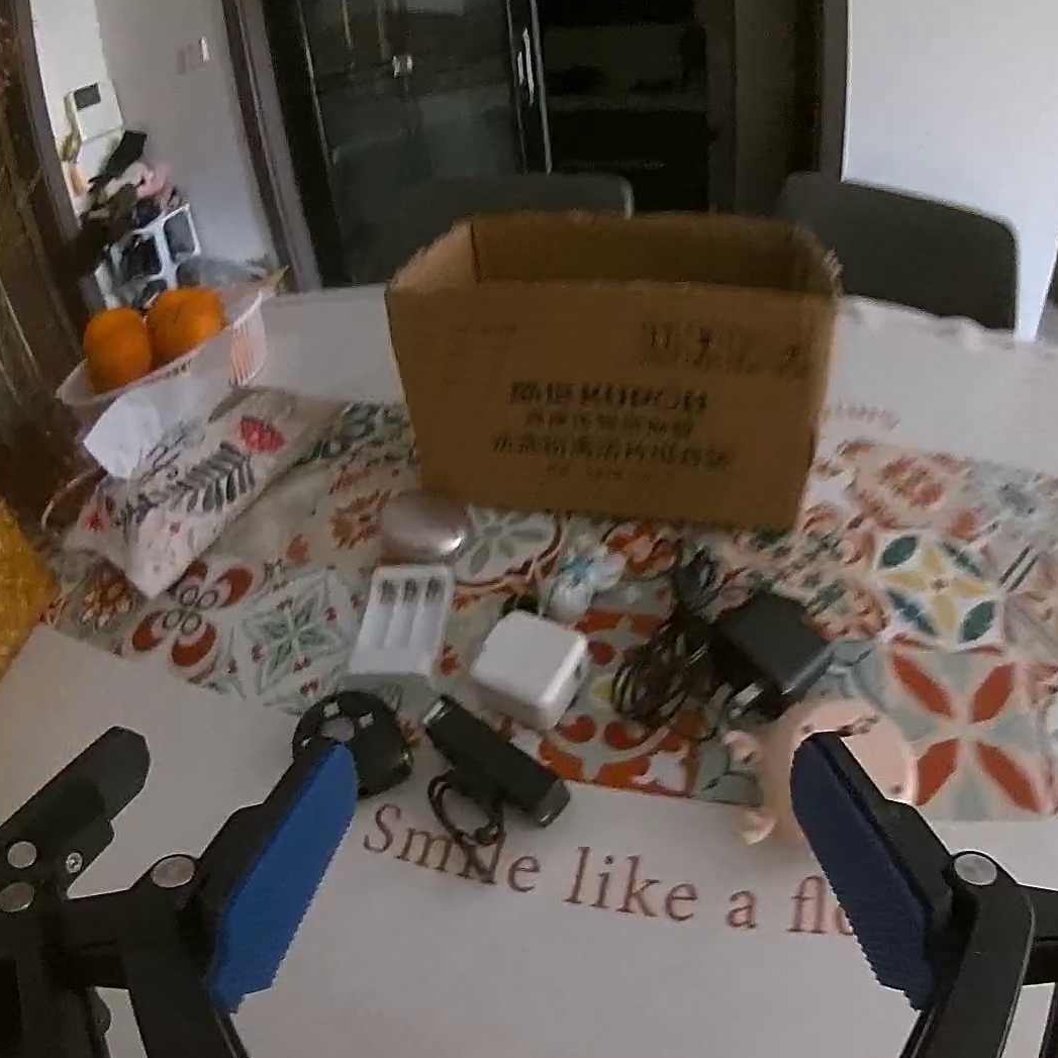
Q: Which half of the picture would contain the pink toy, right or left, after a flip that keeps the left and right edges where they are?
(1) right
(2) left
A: (1) right
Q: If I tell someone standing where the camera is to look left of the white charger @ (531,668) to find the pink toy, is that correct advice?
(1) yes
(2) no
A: (2) no
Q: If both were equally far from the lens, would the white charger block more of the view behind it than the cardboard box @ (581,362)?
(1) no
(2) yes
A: (1) no
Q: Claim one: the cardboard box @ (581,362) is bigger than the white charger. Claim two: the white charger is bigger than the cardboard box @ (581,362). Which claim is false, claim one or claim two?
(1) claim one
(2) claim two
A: (2) claim two
